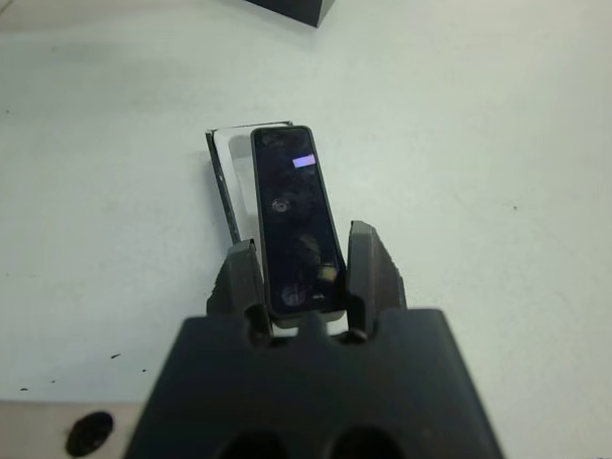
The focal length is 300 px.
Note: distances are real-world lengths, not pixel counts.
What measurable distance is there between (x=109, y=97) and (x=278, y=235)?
166 millimetres

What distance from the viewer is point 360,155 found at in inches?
8.08

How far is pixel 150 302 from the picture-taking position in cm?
14.6

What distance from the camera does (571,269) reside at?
0.610 ft

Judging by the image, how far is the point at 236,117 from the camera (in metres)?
0.21

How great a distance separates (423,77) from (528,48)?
5.74 inches

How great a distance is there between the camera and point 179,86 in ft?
0.69

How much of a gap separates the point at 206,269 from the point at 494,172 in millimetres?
209

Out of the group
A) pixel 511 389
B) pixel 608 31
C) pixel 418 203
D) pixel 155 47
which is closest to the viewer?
pixel 511 389

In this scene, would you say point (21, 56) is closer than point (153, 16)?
Yes

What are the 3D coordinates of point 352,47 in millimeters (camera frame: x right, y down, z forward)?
(39, -151, 256)

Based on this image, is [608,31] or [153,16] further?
[608,31]

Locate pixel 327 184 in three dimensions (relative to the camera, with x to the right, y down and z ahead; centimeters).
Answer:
(1.3, -2.9, 19.1)

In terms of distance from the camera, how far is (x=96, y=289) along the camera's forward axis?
145 mm

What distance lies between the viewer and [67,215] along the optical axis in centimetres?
16.0

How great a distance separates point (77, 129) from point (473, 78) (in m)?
0.30

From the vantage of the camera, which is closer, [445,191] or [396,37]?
[445,191]

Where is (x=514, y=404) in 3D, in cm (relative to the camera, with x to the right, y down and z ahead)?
(10.8, 9.1, 14.4)

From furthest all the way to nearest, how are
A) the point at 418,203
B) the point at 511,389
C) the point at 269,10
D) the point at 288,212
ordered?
1. the point at 269,10
2. the point at 418,203
3. the point at 511,389
4. the point at 288,212

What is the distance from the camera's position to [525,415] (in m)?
0.14

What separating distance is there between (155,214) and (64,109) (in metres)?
0.10

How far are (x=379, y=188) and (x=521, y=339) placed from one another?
0.398 feet

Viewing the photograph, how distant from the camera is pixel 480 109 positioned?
0.24 meters
